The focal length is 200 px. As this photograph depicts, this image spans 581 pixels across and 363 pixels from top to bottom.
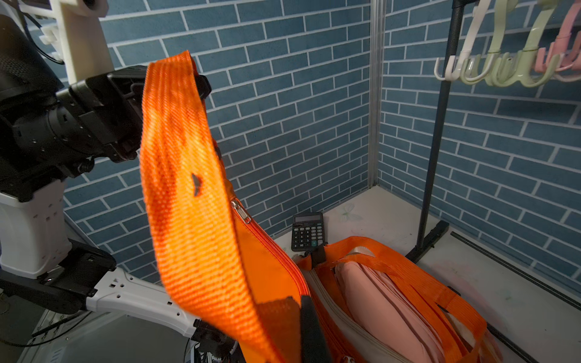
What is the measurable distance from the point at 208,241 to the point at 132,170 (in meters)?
0.620

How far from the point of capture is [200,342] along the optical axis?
16.34 inches

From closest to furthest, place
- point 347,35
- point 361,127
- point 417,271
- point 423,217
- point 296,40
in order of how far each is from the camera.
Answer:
point 417,271 < point 423,217 < point 296,40 < point 347,35 < point 361,127

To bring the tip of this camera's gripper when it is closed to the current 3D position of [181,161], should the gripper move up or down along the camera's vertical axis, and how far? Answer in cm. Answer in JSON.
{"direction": "up", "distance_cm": 6.0}

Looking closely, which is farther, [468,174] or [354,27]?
[354,27]

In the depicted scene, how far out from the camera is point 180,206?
7.2 cm

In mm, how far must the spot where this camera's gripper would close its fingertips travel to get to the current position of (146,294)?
422

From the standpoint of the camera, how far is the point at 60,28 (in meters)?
0.182

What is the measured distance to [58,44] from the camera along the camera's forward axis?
7.51 inches

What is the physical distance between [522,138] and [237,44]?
0.721 meters

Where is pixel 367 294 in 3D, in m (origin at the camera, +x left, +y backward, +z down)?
(-0.149, -0.411, 0.200)

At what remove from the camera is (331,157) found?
819mm

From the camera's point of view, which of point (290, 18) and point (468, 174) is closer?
point (290, 18)

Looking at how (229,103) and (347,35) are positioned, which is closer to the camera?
(229,103)

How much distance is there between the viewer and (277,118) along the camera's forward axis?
65.4cm

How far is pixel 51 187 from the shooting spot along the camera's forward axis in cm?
26.7

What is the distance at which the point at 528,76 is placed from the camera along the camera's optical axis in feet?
0.958

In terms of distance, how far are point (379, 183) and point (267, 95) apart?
2.087 feet

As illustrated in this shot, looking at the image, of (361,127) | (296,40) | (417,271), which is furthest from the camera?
(361,127)

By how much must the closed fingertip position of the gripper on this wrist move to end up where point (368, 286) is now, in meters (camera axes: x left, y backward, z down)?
(-0.154, -0.324, 0.138)

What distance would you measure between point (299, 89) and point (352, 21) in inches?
9.96

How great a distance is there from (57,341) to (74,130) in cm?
76.8

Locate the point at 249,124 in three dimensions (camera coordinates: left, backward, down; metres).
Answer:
(0.134, -0.622, -0.179)

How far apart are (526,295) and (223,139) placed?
0.865 metres

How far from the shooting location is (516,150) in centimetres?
49.2

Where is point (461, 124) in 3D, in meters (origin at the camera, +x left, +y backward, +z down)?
(-0.476, -0.577, -0.168)

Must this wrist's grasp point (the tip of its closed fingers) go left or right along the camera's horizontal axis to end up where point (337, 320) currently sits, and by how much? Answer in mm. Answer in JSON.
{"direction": "right", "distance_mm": 86}
